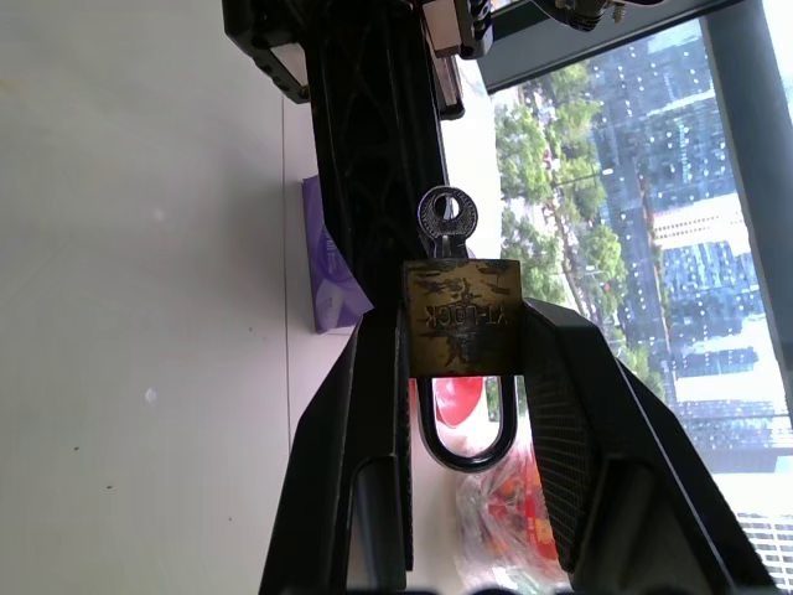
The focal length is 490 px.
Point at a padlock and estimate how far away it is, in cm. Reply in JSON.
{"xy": [460, 317], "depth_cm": 9.8}
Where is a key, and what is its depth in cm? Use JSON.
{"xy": [446, 223], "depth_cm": 10.4}
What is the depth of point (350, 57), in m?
0.115
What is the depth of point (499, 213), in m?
0.558
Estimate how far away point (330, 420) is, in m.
0.066
